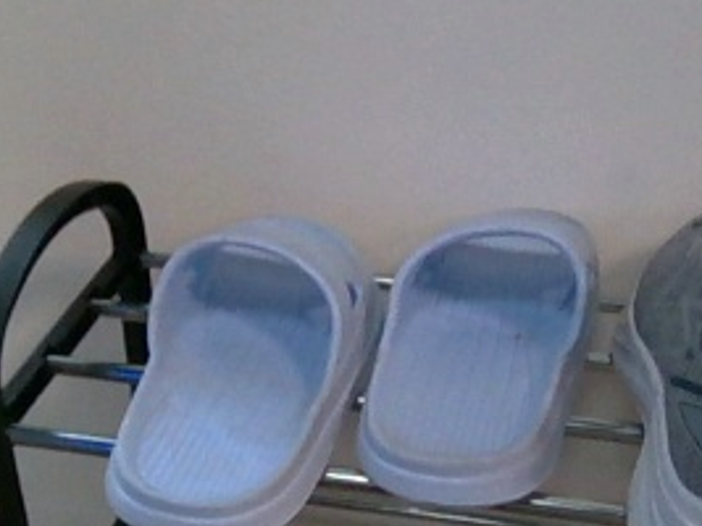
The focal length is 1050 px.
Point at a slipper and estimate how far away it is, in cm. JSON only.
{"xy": [492, 301], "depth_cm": 48.9}
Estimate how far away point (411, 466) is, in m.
0.422
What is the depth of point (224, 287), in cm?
49.2
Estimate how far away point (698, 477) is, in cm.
36.0
